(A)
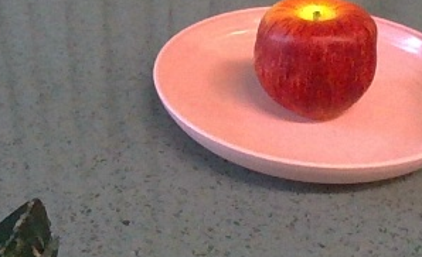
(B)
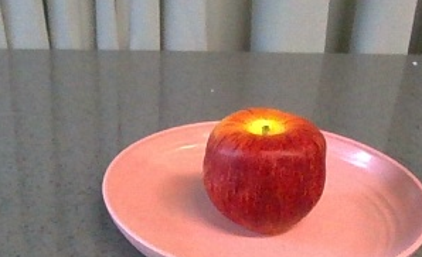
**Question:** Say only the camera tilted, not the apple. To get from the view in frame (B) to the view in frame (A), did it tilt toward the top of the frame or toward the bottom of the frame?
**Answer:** toward the bottom of the frame

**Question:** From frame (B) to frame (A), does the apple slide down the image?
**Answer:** no

